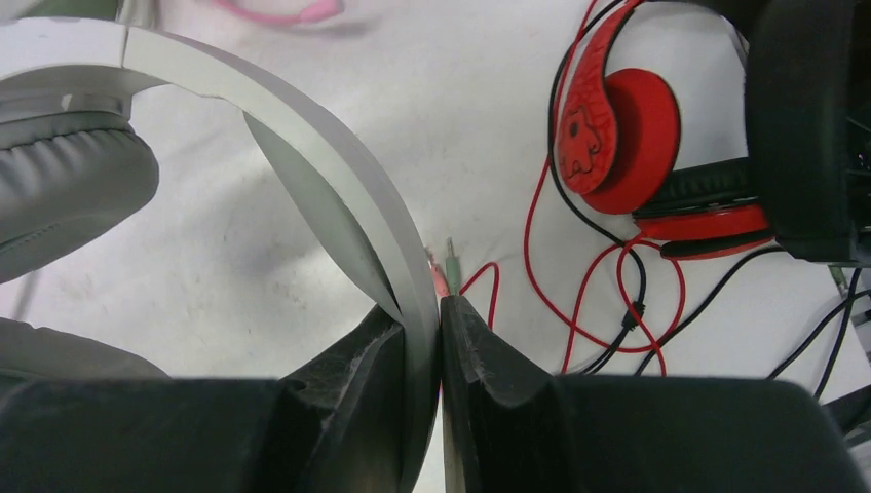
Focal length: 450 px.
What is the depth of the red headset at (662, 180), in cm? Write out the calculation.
Real size: about 14.1 cm
Opposite edges: (581, 58), (713, 257)
Size in the image = sqrt((713 - 581)^2 + (257 - 58)^2) = 239 px
Depth = focal length * real size / size in the image = 450 * 14.1 / 239 = 26.5 cm
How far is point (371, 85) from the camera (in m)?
0.317
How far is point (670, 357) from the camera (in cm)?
32.2
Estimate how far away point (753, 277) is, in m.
0.321
